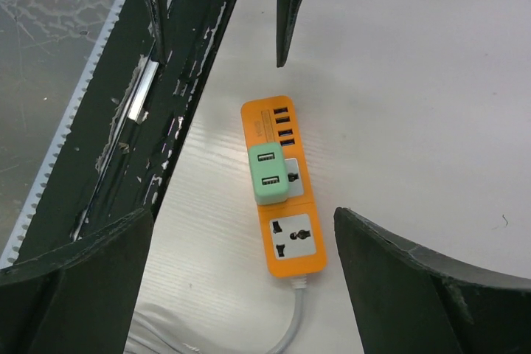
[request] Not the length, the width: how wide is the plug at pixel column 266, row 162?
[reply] about 2.5 cm
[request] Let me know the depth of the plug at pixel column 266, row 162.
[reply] about 23.1 cm
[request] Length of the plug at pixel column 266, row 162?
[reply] about 4.5 cm
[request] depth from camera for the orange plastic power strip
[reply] about 26.0 cm
